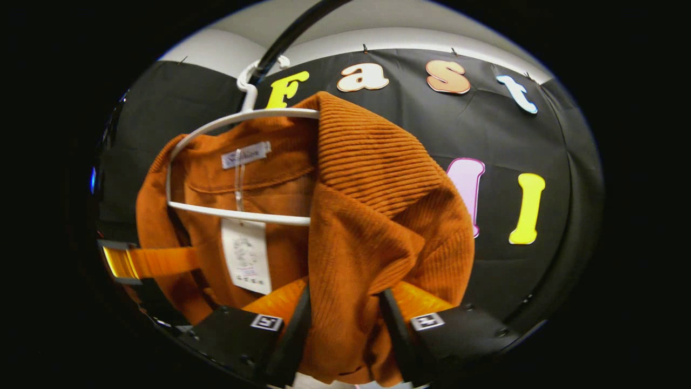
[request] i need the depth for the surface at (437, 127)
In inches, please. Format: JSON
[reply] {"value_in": 20}
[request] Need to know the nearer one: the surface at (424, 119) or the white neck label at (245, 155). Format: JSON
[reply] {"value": "white neck label at (245, 155)"}
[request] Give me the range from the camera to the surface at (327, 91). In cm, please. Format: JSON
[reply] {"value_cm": 64}
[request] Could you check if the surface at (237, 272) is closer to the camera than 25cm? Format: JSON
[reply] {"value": true}
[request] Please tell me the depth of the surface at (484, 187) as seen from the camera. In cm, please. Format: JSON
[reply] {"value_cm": 43}
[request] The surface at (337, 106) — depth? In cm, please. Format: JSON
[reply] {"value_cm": 10}
